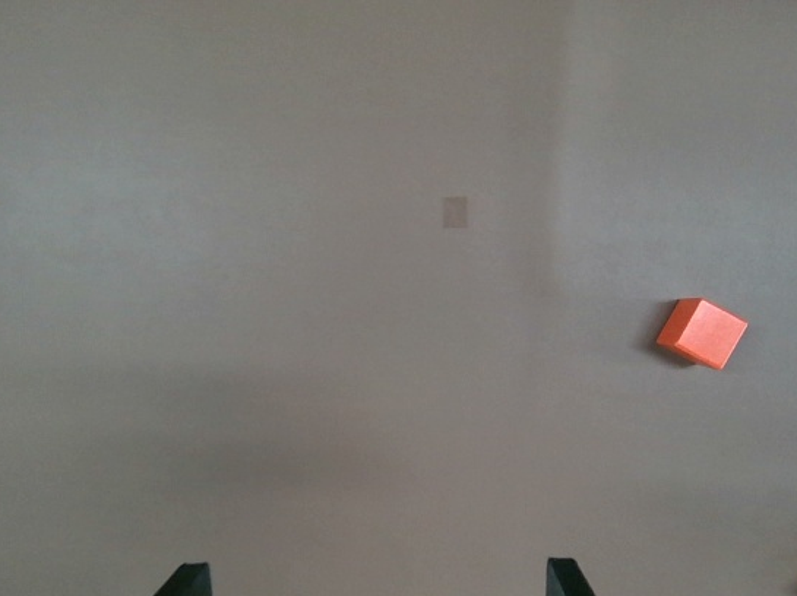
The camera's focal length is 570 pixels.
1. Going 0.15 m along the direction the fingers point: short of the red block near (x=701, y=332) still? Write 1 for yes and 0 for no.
1
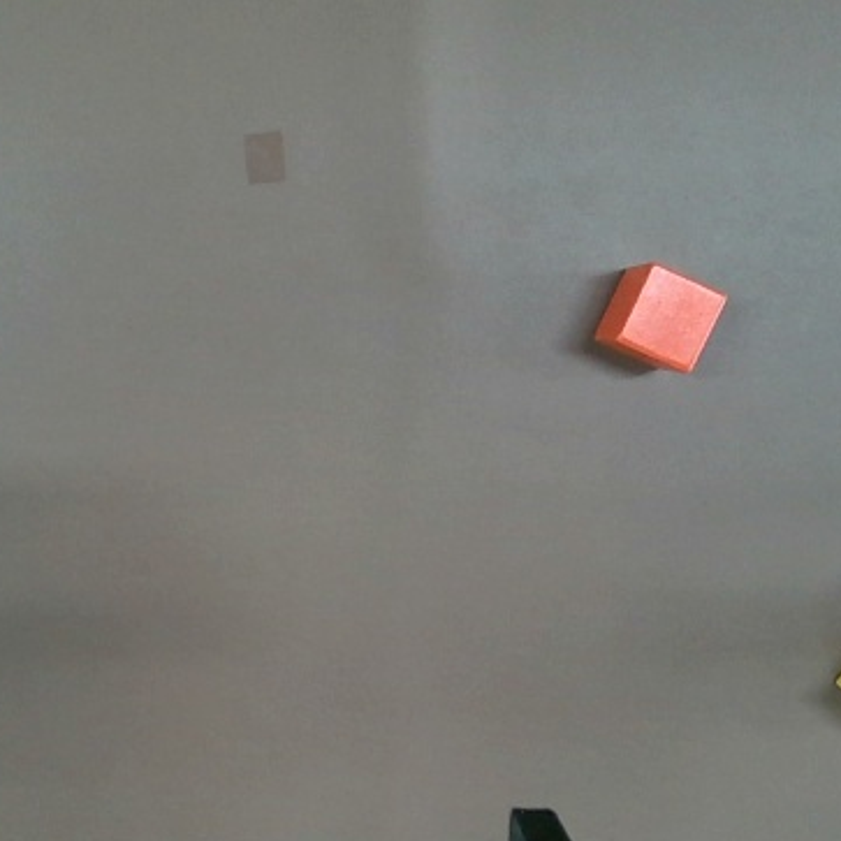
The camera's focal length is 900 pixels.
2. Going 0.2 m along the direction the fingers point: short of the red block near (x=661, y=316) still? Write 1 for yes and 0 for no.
1
